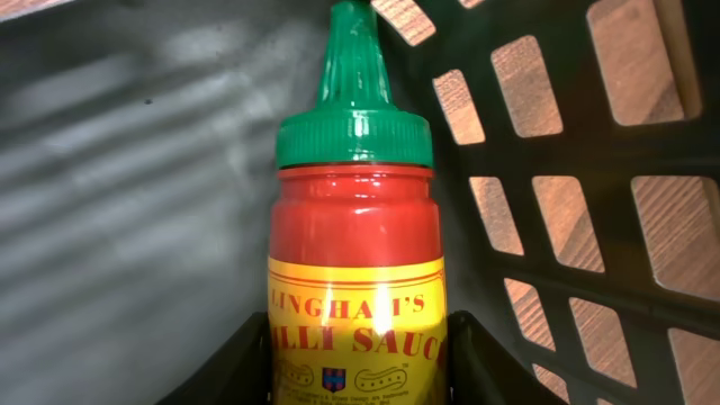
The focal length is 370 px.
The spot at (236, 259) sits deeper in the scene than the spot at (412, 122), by 33 millimetres.
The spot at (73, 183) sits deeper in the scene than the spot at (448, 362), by 26 millimetres.
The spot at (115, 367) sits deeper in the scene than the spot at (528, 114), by 22 millimetres.
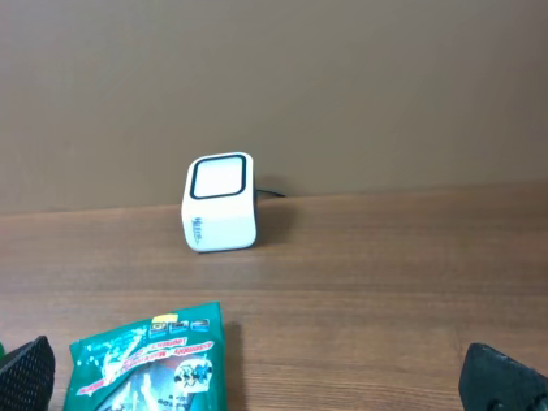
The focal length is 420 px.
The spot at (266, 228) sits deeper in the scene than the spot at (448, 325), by 206 millimetres.
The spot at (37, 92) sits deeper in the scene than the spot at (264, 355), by 279 millimetres.
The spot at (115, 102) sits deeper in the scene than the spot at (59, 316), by 177 millimetres.
